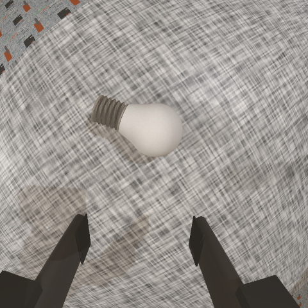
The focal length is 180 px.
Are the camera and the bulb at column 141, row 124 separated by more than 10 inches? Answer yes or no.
no
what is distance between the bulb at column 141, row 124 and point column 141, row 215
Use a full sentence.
The Euclidean distance from the bulb at column 141, row 124 to point column 141, row 215 measures 4.0 inches.
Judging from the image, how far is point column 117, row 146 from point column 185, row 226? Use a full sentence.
Measured in 3D, the distance from point column 117, row 146 to point column 185, row 226 is 4.5 inches.
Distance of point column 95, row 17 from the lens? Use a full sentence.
The picture puts point column 95, row 17 at a depth of 6.4 inches.
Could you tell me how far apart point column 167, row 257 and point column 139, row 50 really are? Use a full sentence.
The estimated distance from point column 139, row 50 to point column 167, row 257 is 9.2 inches.
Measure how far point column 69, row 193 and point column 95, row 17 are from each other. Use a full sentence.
distance from point column 69, row 193 to point column 95, row 17 is roughly 8.0 inches
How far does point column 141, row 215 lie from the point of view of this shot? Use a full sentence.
The picture puts point column 141, row 215 at a depth of 7.4 inches.
